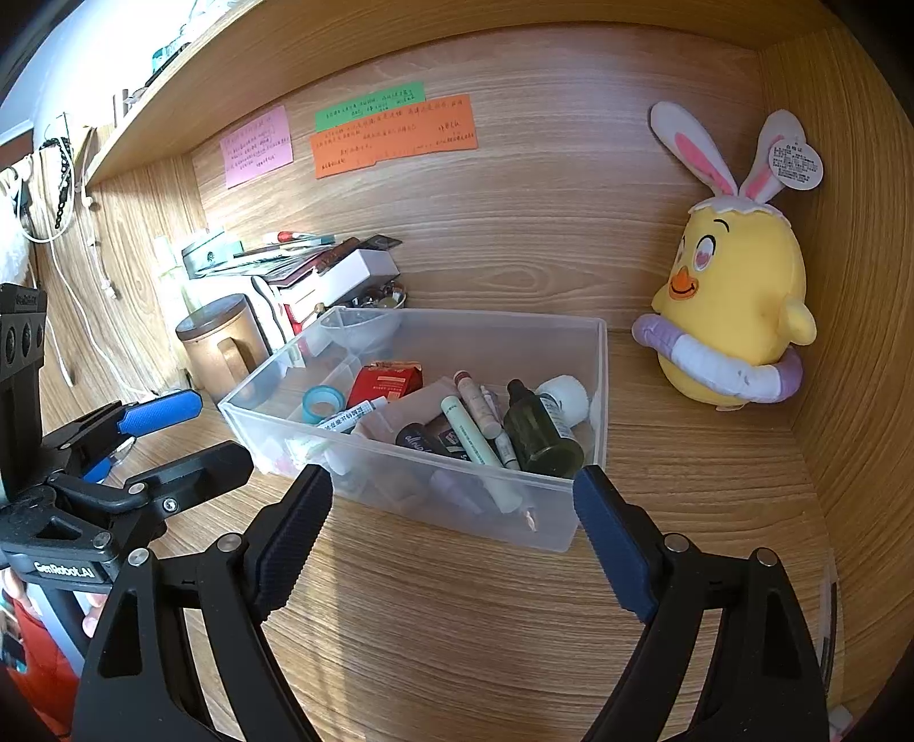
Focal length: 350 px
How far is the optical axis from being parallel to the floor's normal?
56°
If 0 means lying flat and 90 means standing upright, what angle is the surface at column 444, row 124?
89°
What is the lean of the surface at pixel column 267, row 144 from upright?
0°
